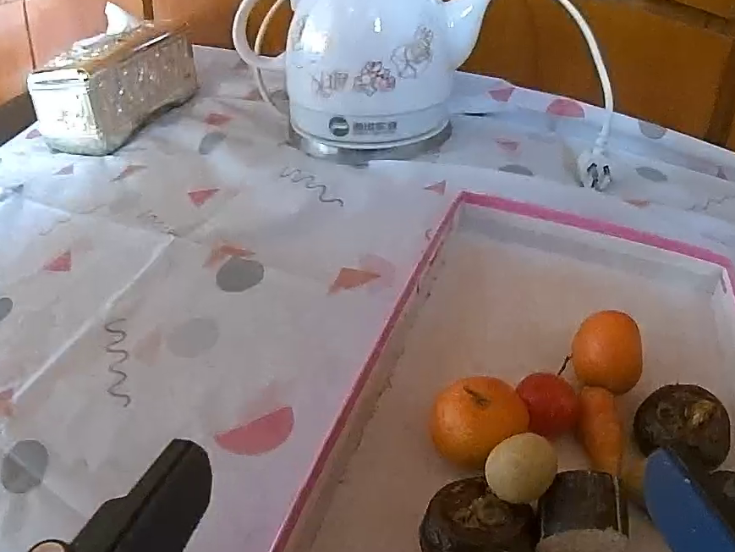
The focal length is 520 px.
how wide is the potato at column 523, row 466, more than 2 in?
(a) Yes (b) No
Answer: b
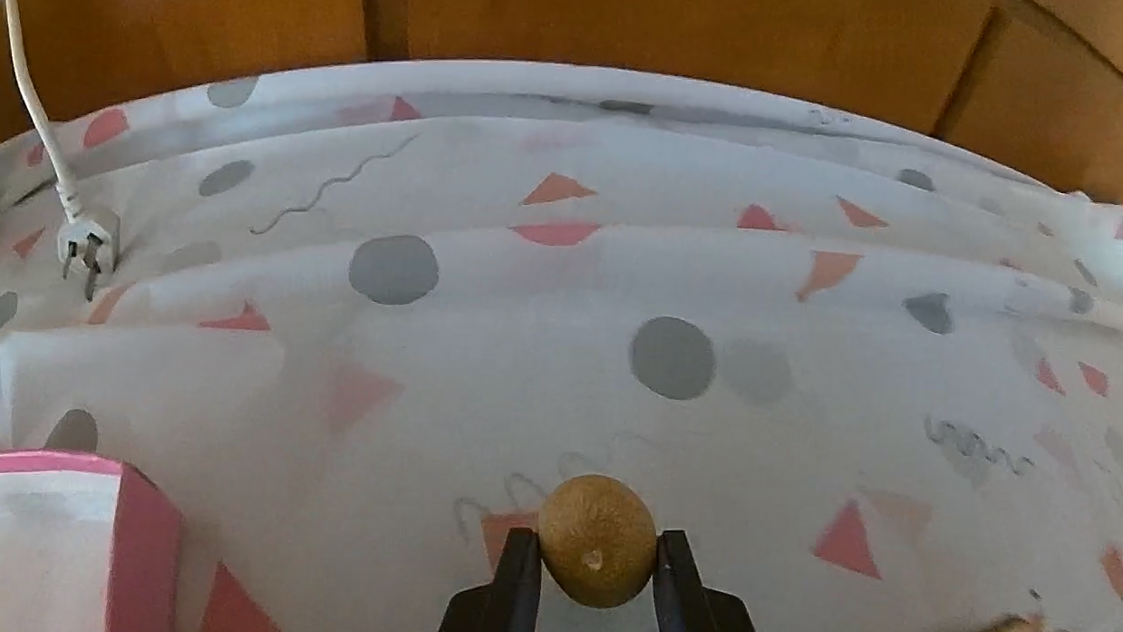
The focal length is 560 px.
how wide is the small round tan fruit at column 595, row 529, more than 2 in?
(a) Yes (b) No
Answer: b
